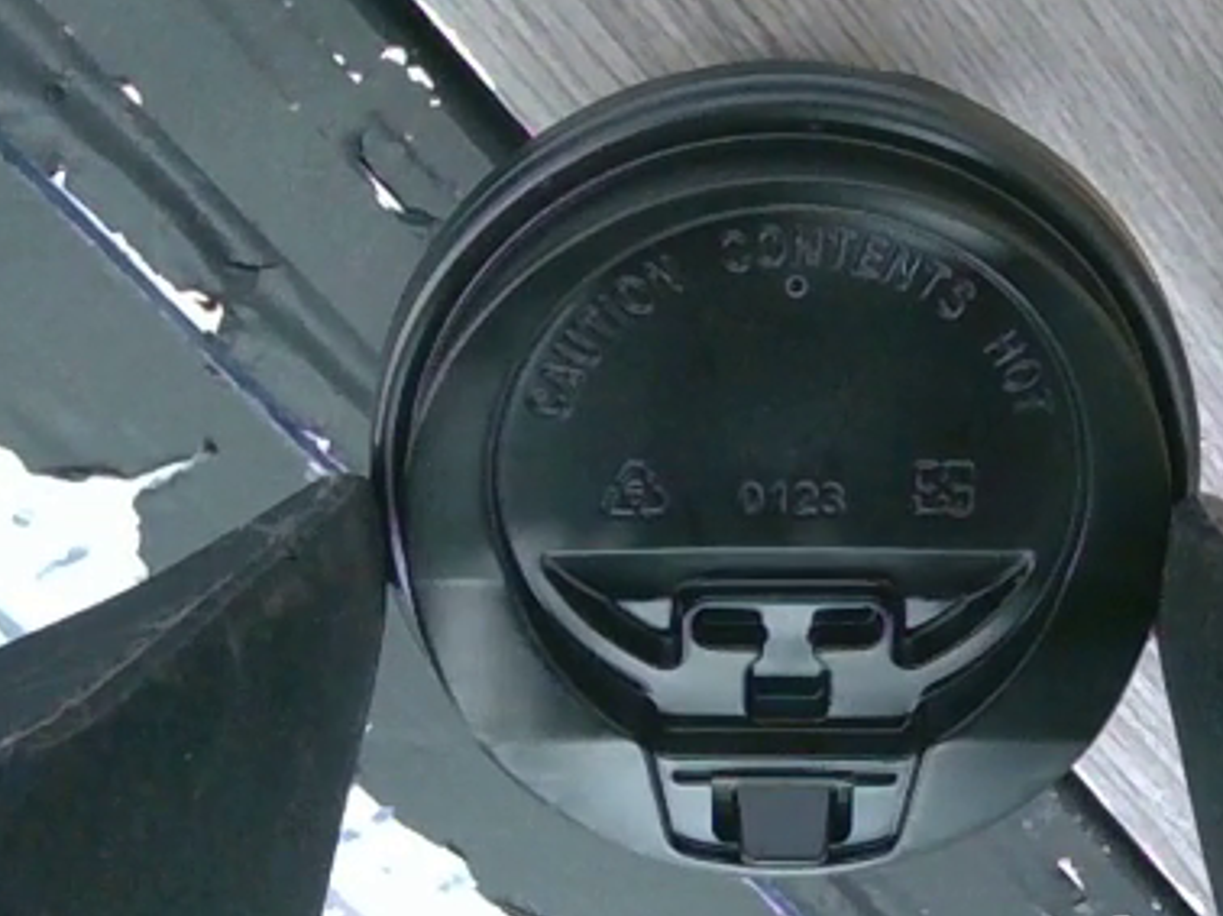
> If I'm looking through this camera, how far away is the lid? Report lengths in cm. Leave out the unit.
13.8
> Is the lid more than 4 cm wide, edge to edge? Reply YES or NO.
YES.
